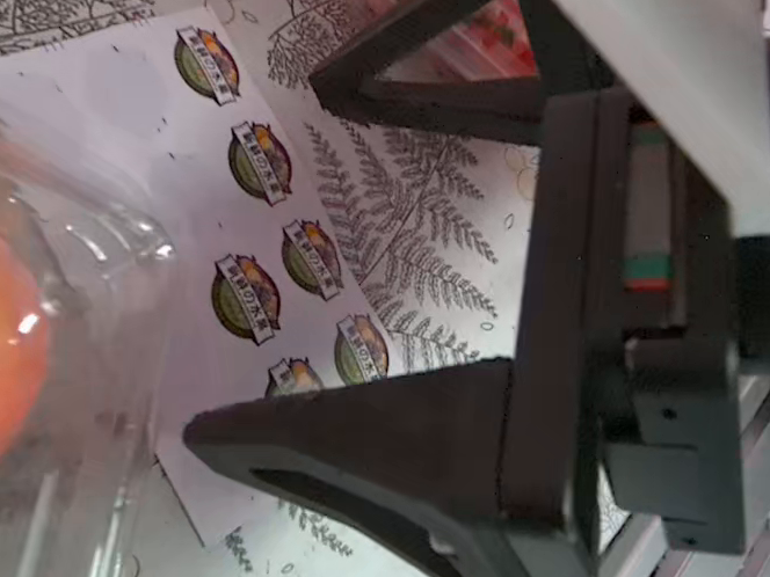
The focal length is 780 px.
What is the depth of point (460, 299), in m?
0.244
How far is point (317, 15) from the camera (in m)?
0.243
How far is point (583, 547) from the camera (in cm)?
11.2
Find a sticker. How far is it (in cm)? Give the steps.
Pixel: (200, 50)
Opposite edges: (181, 28), (230, 102)
Span in pixels = √((230 − 181)² + (102 − 28)²) = 89 px
Physical span ≈ 2.3 cm
Depth = focal length × physical span ÷ span in pixels = 780 × 2.3 ÷ 89 = 20.2 cm
